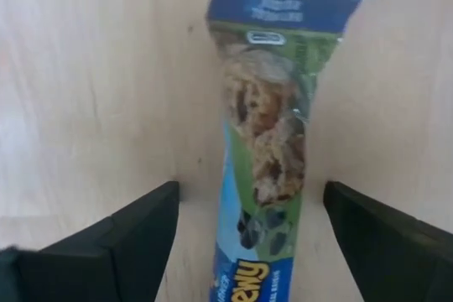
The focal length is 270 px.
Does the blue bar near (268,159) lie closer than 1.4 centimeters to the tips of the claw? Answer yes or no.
No

